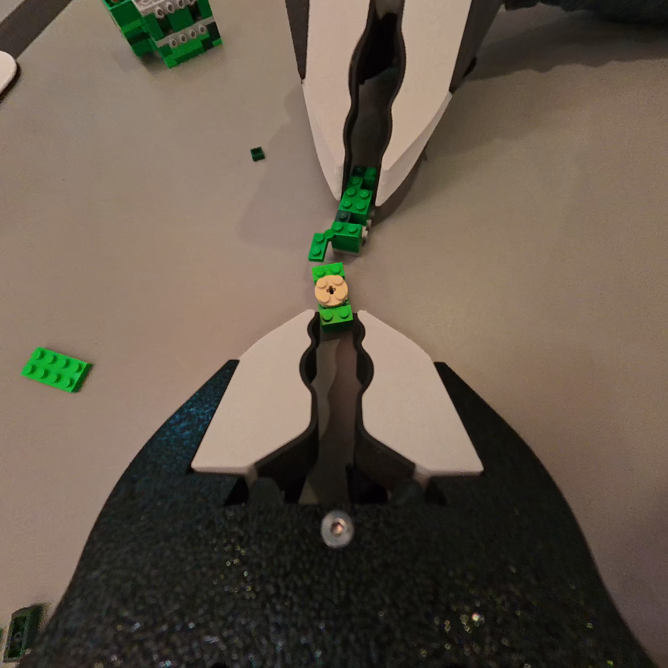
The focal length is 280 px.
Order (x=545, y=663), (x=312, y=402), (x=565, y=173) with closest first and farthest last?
(x=545, y=663), (x=312, y=402), (x=565, y=173)

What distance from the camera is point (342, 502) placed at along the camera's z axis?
125 millimetres

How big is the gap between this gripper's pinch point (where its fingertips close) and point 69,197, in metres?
0.198

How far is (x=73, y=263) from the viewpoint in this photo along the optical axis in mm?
170

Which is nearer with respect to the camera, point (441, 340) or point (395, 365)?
point (395, 365)

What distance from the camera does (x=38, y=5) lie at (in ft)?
0.838

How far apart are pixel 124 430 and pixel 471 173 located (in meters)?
0.244

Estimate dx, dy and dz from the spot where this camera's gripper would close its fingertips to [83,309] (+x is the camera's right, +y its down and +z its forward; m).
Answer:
(-0.144, -0.005, 0.017)

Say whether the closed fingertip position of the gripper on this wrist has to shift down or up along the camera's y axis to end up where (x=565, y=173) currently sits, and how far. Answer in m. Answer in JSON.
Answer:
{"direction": "up", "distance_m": 0.089}

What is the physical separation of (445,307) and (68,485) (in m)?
0.205

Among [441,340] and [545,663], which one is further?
[441,340]

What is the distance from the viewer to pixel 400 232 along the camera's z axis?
0.543 feet

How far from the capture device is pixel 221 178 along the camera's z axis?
0.185 metres

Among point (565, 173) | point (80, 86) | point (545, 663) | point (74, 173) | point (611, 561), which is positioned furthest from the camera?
point (80, 86)

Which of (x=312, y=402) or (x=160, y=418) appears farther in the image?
(x=160, y=418)

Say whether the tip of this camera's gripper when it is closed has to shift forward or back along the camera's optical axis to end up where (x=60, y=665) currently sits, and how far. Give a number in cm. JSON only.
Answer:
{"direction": "back", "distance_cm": 10.6}

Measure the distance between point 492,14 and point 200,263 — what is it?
0.175 metres

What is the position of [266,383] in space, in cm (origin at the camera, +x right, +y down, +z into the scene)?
(-2.1, 1.5, 8.6)

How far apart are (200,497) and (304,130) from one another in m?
0.221

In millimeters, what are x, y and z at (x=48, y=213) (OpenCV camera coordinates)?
(-186, -78, 183)

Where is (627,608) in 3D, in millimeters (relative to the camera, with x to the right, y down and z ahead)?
(114, 107, 109)

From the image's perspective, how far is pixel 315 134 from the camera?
14.6cm

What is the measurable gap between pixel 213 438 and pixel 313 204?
0.151m

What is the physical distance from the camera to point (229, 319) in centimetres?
15.5

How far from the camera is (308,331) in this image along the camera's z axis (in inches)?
4.35

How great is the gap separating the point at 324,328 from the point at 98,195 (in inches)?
7.15

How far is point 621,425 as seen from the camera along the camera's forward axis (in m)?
0.128
